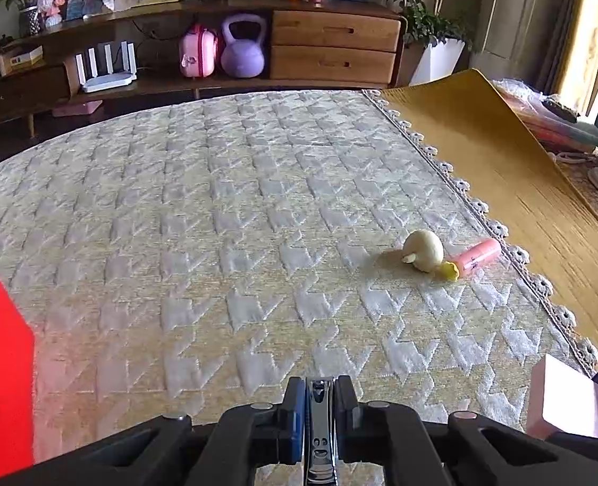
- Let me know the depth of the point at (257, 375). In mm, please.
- approx. 212 millimeters
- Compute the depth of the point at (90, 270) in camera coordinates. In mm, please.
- approx. 265 millimeters
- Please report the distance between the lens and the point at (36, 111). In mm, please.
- approx. 1380 millimeters
